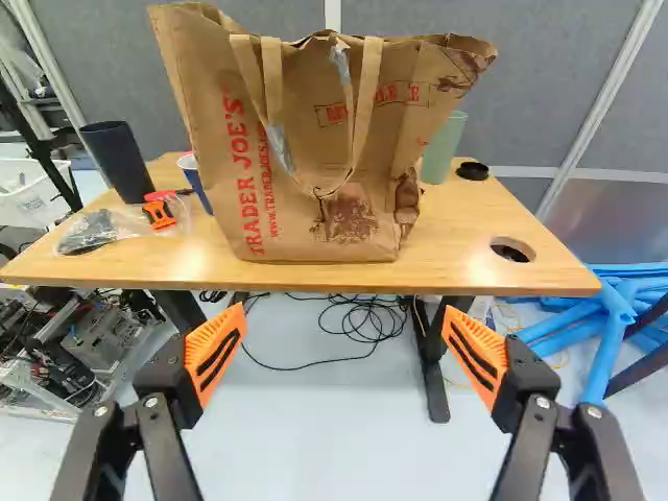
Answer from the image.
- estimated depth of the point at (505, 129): 35 in
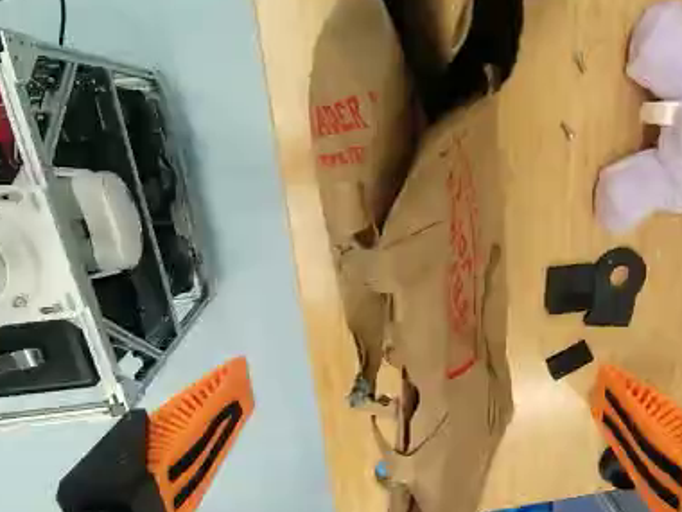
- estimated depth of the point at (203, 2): 41 in
